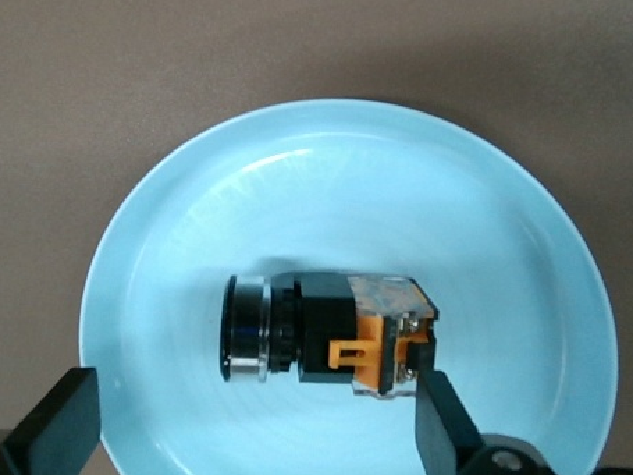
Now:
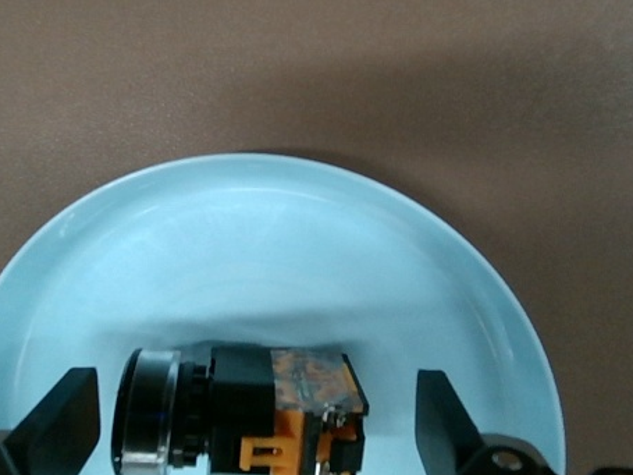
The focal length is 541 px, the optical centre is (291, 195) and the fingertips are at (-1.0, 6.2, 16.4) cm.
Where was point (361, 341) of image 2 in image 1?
[427, 268]
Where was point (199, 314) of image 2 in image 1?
[282, 247]
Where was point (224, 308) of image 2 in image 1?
[304, 241]
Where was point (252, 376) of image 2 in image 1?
[333, 292]
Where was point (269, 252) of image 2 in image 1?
[342, 190]
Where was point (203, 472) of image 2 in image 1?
[296, 376]
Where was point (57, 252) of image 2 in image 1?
[155, 202]
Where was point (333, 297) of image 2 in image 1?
[401, 227]
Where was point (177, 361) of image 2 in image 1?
[269, 283]
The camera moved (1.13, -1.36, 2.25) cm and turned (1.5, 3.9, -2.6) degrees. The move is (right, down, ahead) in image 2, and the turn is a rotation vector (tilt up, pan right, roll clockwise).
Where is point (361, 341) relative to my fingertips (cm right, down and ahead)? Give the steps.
Same point in image 1: (427, 268)
Lens distortion: small
Without the rotation = (427, 268) rotated by (-1.5, -3.9, 2.6) degrees = (385, 287)
Disparity in y = 287 - 341 = -54 px
Pixels from centre = 287 - 195 = 92 px
Depth = (focal length * move down - pixels from centre * move ahead) / disparity = (541 * (-1.36) - 92 * 2.25) / (-54) = (-735.76 - 207) / (-54) = -942.76 / (-54) = 17.5 cm
Right of the camera = (x - centre x) * depth / focal length = (361 - 291) * 17.5 / 541 = 2.3 cm
Down from the camera = (y - centre y) * depth / focal length = (341 - 195) * 17.5 / 541 = 4.7 cm
From the fingertips = (right, down, depth) - fingertips = (2.3, 4.7, 17.5) - (-1.0, 6.2, 16.4) = (3.3, -1.5, 1.1) cm
Is that point where the fingertips would close? maybe
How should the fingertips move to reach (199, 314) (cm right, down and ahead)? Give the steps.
Same point in image 1: (282, 247)
Lens distortion: small
Without the rotation = (282, 247) rotated by (-1.5, -3.9, 2.6) degrees = (242, 260)
Disparity in y = 260 - 314 = -54 px
Pixels from centre = 260 - 195 = 65 px
Depth = (focal length * move down - pixels from centre * move ahead) / disparity = (541 * (-1.36) - 65 * 2.25) / (-54) = (-735.76 - 146.25) / (-54) = -882.01 / (-54) = 16.3 cm
Right of the camera = (x - centre x) * depth / focal length = (199 - 291) * 16.3 / 541 = -2.8 cm
Down from the camera = (y - centre y) * depth / focal length = (314 - 195) * 16.3 / 541 = 3.6 cm
From the fingertips = (right, down, depth) - fingertips = (-2.8, 3.6, 16.3) - (-1.0, 6.2, 16.4) = (-1.8, -2.6, -0.1) cm
Is that point where the fingertips would close? no
